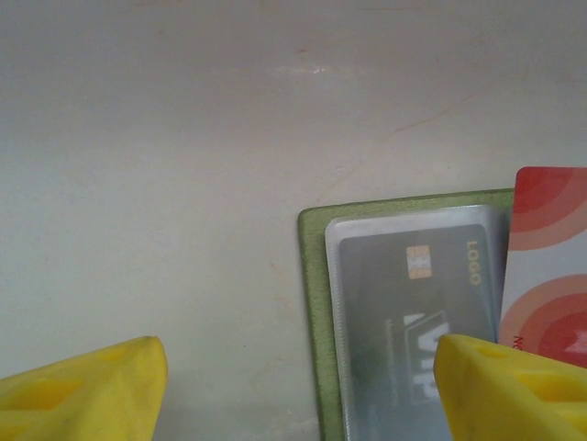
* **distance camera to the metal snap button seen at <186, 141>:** not in this picture
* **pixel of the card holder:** <313, 311>
